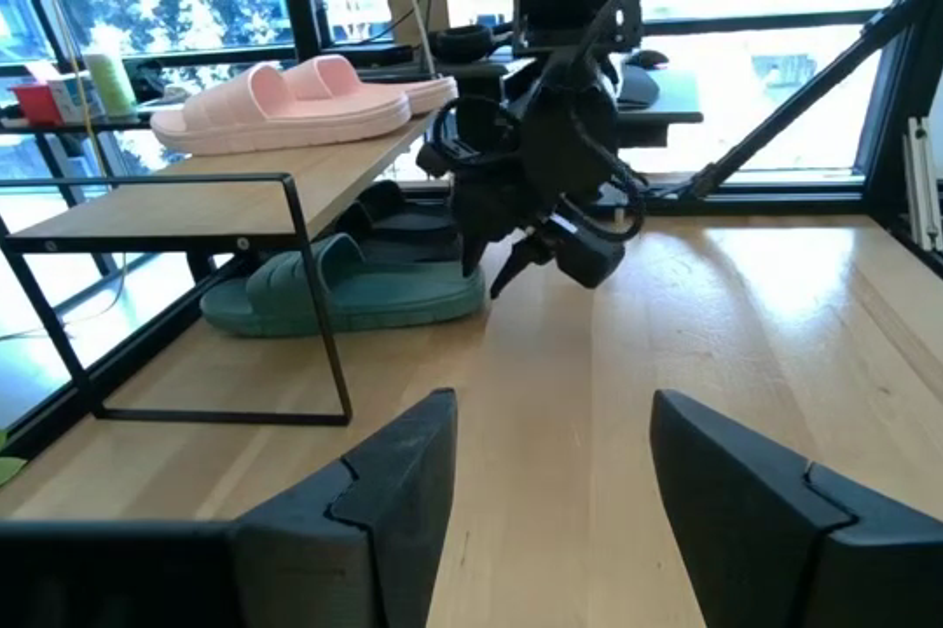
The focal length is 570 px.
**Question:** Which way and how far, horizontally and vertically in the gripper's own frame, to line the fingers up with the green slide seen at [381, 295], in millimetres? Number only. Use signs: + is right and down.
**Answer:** (-124, 99)

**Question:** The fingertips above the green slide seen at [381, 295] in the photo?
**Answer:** no

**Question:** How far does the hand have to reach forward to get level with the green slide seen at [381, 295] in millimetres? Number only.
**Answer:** 394

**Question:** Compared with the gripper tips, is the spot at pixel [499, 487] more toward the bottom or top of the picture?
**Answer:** bottom

